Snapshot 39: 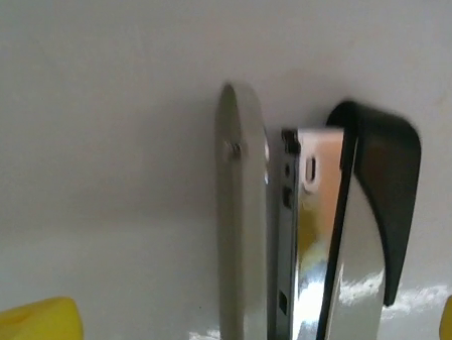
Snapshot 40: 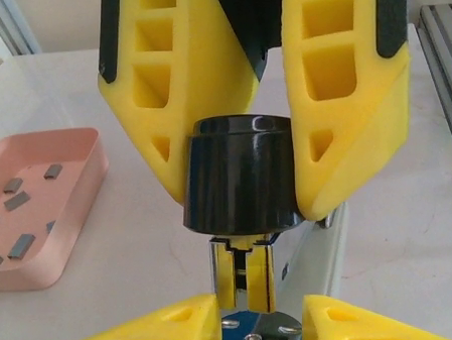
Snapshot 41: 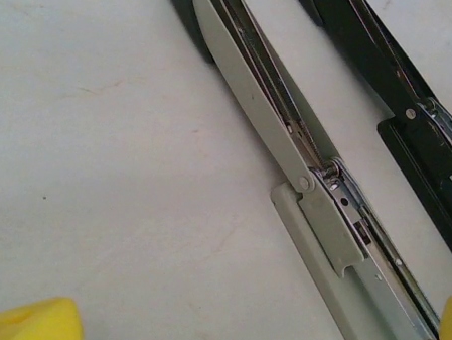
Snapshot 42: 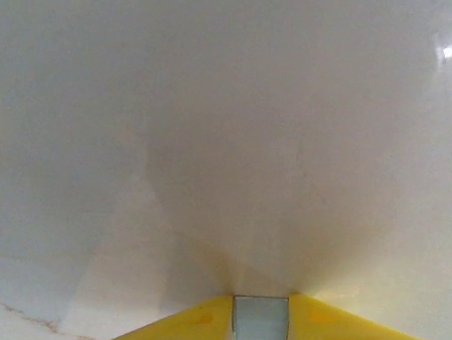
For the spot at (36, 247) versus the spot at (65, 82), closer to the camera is the spot at (65, 82).
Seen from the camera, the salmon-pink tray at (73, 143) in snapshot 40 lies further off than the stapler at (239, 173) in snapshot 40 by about 37.8cm.
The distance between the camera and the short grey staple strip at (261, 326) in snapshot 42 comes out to 8.9cm.
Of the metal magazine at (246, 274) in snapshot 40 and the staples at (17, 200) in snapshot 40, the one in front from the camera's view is the metal magazine.
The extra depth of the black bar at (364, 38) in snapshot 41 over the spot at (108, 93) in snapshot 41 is 4.5cm.
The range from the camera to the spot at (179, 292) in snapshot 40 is 32.5cm.
